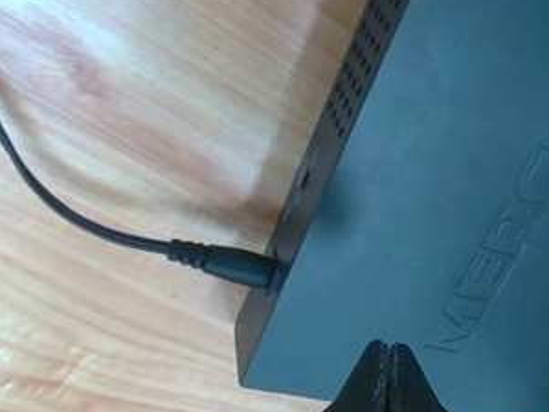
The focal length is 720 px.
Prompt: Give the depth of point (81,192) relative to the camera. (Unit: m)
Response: Close to 0.18 m.

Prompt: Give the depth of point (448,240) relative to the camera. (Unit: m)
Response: Close to 0.17 m.

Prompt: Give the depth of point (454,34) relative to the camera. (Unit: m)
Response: Close to 0.14 m.

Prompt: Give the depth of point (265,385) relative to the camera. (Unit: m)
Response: Close to 0.19 m.

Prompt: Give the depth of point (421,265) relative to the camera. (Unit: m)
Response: Close to 0.17 m.

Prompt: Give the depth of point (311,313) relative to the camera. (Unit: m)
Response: Close to 0.18 m.

